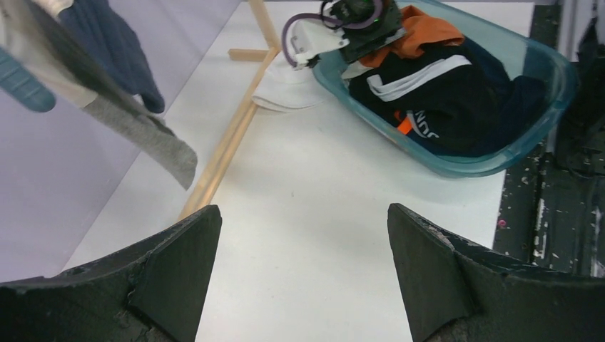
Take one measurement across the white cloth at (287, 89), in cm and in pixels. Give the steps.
Real size ≈ 12.1 cm
Edges: (264, 76), (315, 105)
Size in pixels = √((315 − 264)² + (105 − 76)²) = 59 px
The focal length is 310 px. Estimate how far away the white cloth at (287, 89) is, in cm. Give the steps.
Distance from the camera = focal length × real size / size in pixels = 310 × 12.1 / 59 = 63.6 cm
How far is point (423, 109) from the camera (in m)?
0.436
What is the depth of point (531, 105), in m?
0.444
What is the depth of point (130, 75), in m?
0.247
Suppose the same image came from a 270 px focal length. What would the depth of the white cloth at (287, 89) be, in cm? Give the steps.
Distance from the camera = focal length × real size / size in pixels = 270 × 12.1 / 59 = 55.4 cm
